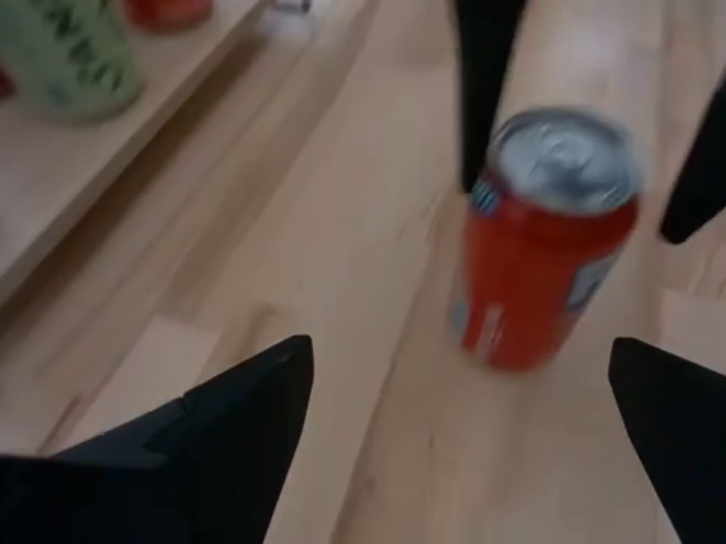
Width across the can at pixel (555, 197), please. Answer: 5.6 cm
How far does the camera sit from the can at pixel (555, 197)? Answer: 16.5 cm
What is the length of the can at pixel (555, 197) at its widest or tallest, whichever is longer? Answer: 12.8 cm
